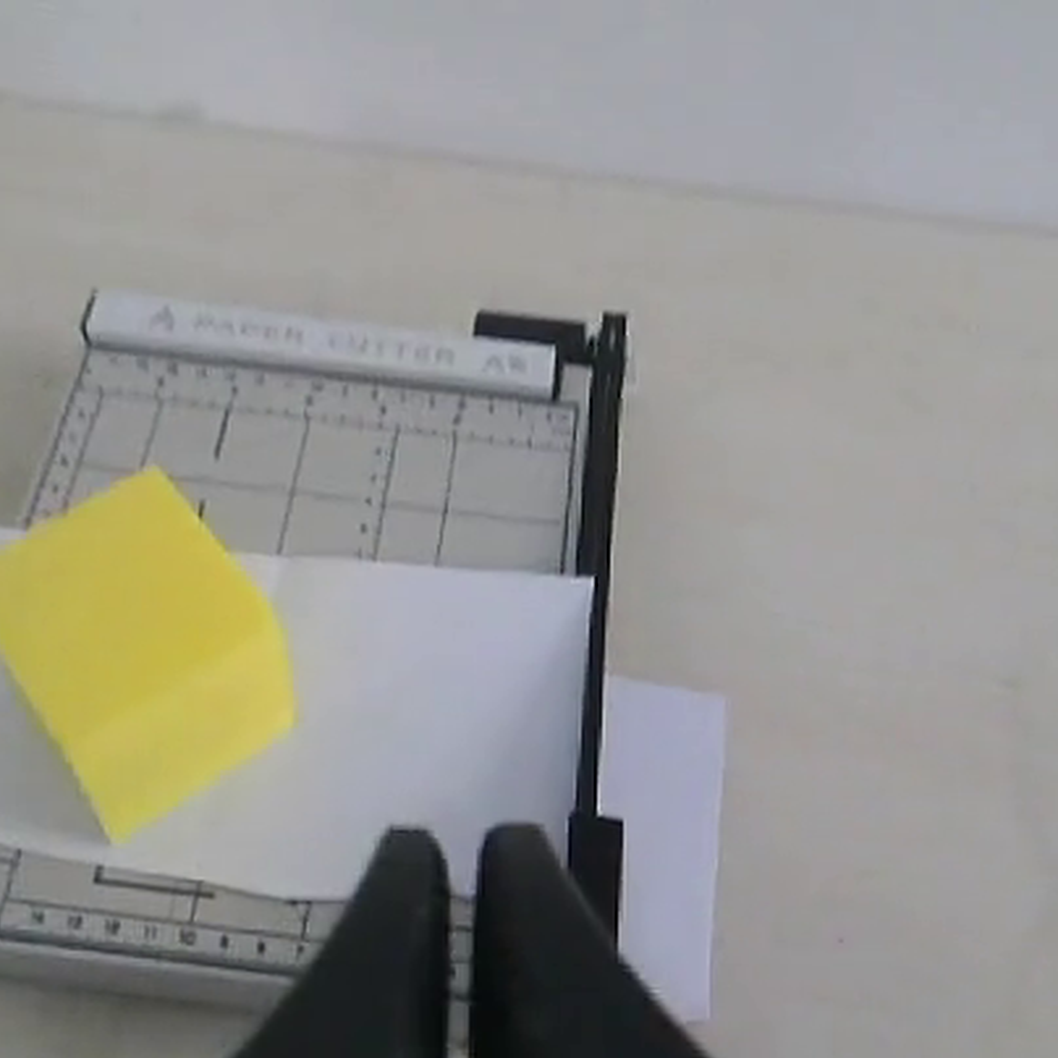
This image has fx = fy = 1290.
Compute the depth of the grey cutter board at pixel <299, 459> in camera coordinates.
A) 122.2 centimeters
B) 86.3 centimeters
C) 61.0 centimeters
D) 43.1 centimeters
D) 43.1 centimeters
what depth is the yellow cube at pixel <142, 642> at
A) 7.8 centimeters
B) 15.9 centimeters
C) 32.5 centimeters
C) 32.5 centimeters
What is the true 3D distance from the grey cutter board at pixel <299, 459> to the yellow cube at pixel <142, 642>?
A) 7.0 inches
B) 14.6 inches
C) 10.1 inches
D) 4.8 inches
D) 4.8 inches
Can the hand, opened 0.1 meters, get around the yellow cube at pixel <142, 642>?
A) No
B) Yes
B) Yes
